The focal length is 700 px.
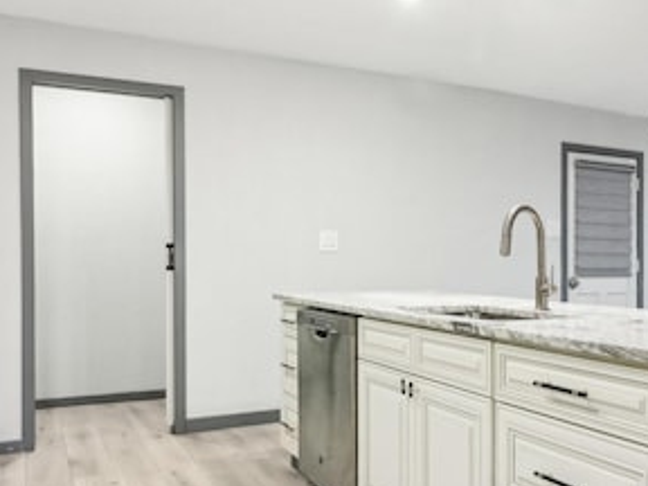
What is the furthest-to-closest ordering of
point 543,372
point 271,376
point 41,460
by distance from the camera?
point 271,376 → point 41,460 → point 543,372

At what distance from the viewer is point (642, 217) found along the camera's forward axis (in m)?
6.22

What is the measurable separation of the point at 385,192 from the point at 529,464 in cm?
355

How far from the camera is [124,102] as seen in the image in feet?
18.6

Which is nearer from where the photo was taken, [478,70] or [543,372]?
[543,372]

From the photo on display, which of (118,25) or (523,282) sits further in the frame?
(523,282)

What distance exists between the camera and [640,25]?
3.87 meters

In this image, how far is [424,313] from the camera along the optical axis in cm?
234

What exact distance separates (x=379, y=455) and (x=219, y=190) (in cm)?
249

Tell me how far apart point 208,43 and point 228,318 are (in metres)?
1.69

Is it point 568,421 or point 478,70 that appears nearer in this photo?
point 568,421

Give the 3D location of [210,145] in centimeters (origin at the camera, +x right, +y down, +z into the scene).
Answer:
(-67, -59, 461)

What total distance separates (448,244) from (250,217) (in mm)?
1566

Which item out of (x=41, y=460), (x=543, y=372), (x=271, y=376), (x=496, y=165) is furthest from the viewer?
(x=496, y=165)

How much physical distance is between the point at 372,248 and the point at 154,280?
179 centimetres

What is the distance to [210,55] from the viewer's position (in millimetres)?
4650

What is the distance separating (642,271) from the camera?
243 inches

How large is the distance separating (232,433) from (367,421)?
6.54 feet

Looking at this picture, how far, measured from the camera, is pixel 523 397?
5.72 feet

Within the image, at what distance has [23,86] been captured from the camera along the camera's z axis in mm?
4231

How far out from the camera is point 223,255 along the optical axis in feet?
15.1

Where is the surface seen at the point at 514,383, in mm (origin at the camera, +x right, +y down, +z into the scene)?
(503, 371, 1783)

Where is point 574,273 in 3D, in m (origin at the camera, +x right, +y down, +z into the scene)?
(2.21, 0.26, 5.92)
